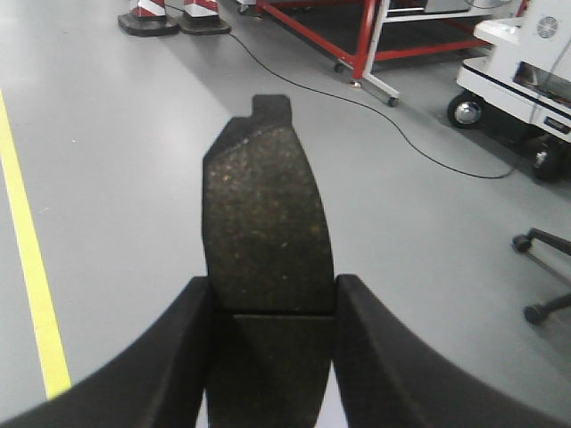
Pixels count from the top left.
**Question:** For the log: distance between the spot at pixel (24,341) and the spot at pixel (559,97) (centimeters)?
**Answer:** 217.3 centimeters

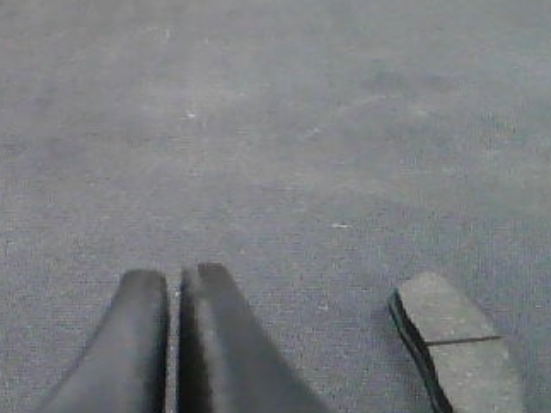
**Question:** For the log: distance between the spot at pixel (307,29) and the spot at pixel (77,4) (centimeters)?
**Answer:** 23.5 centimeters

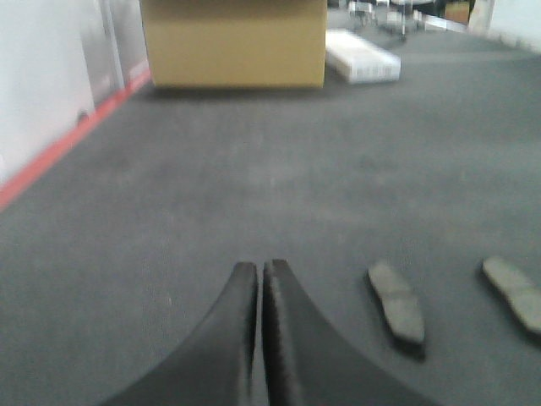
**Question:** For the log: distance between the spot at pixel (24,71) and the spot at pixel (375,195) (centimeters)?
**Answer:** 61.9 centimeters

